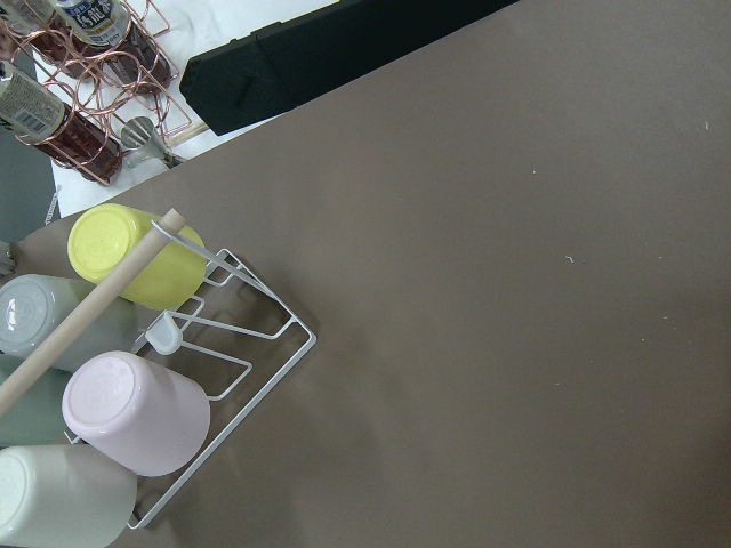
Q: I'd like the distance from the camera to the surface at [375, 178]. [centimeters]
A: 51.1
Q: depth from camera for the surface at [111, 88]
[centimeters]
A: 71.4
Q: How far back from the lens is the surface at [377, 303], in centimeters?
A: 47.5
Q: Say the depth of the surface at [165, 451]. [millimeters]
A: 362
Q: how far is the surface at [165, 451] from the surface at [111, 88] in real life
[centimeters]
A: 55.3
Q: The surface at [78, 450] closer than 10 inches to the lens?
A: no
